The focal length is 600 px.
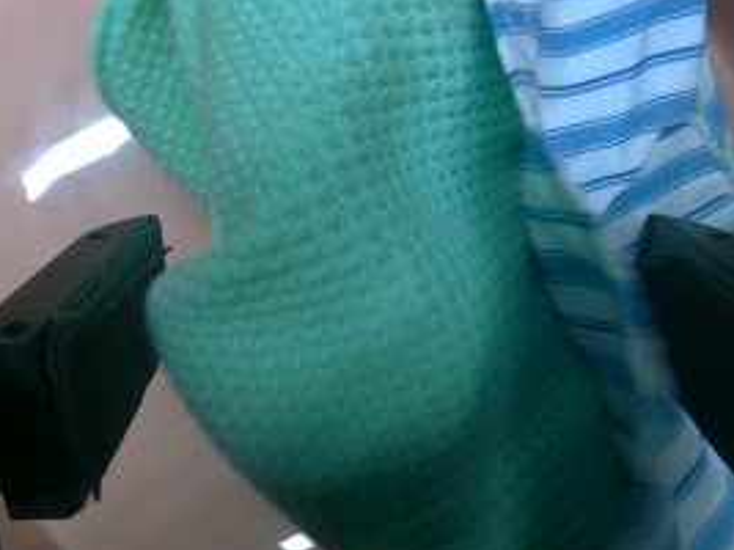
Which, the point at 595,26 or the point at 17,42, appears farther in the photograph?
the point at 17,42

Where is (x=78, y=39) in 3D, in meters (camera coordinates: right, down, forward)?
(-0.060, -0.049, 0.121)

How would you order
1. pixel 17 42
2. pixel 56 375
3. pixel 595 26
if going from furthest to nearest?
pixel 17 42
pixel 595 26
pixel 56 375

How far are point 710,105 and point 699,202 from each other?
1.8 centimetres

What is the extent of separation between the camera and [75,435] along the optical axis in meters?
0.070

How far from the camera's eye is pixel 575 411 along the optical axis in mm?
96

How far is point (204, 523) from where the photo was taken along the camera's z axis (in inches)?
5.41

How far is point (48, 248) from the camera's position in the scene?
0.421ft

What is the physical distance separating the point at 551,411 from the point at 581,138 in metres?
0.045

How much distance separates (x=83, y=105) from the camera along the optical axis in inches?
4.86

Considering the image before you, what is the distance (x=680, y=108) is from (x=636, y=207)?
0.065 ft

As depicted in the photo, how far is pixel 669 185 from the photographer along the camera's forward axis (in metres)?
0.103

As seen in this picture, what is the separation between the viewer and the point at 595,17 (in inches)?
3.92

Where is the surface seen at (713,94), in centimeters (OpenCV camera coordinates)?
(6.5, -3.4, 11.2)

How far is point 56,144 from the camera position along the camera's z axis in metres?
0.125

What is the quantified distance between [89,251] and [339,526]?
5.3 cm
